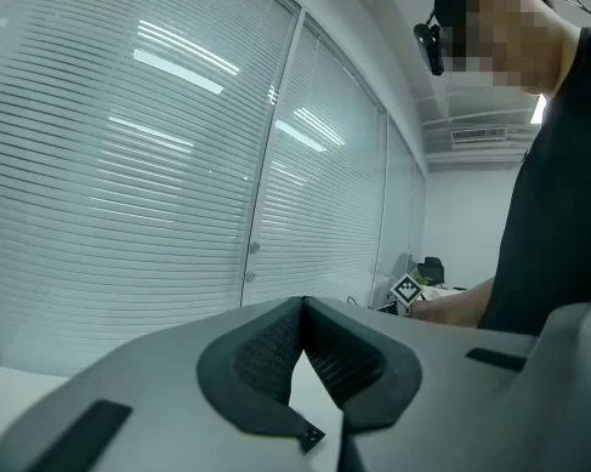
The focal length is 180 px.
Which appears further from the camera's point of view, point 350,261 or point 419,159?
point 419,159

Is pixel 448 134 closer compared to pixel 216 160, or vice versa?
pixel 216 160

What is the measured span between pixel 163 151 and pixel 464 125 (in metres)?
3.85

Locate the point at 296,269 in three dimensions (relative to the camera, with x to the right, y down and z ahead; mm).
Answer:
(5, 155, 832)

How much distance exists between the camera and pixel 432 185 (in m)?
2.83

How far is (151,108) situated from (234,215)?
1.358ft

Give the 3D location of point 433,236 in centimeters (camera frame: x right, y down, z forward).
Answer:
(251.8, 6.6, 286.8)

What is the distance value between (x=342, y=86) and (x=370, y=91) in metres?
0.43

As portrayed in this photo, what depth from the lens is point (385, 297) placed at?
1.84 m

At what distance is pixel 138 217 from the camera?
405 millimetres

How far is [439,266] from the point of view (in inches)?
104.11

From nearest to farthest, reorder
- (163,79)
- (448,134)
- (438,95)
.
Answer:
(163,79), (438,95), (448,134)

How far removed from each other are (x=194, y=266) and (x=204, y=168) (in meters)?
0.30

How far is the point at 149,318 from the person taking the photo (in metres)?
0.45

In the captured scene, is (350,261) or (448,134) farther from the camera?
(448,134)

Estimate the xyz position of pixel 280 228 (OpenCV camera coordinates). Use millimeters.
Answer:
(-59, -29, 737)

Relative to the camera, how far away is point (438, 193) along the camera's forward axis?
9.089 feet

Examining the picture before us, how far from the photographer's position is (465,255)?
252.6cm

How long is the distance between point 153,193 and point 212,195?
0.570 feet

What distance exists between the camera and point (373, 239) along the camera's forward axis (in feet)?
4.50

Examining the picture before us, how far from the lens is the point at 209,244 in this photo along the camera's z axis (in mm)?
554

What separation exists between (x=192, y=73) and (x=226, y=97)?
138mm

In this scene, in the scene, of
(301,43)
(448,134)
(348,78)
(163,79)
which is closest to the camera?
(163,79)
